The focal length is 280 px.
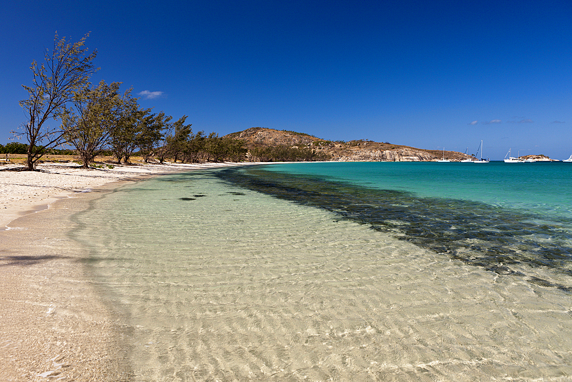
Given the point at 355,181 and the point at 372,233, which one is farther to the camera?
the point at 355,181

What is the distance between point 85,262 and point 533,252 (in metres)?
9.05

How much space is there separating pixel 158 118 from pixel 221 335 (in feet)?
173

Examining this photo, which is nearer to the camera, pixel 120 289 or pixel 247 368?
pixel 247 368

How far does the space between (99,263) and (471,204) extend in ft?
48.1

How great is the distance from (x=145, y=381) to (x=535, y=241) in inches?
345

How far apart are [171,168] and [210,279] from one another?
48.1m

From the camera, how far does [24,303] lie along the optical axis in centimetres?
337

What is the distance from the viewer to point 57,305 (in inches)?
133

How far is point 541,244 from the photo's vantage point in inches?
265

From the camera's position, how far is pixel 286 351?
2.80 metres

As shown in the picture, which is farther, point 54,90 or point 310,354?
point 54,90

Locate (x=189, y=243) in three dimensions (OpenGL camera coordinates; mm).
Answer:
(-2196, -1192, -6324)

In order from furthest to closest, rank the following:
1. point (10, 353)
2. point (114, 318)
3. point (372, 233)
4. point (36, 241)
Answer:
point (372, 233)
point (36, 241)
point (114, 318)
point (10, 353)

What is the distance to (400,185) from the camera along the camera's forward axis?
23.1m

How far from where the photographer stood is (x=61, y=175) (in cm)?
2147

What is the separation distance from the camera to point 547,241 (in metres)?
7.05

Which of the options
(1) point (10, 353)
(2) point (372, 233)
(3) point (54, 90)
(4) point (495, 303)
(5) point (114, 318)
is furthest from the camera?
(3) point (54, 90)

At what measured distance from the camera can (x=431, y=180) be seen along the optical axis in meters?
31.6

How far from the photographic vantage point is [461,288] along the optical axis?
4.33 m

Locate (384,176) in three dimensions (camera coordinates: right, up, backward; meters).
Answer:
(13.04, 1.89, -36.91)

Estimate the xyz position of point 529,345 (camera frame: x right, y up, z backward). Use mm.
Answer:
(2620, -1652, -2998)

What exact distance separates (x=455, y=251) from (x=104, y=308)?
653 cm
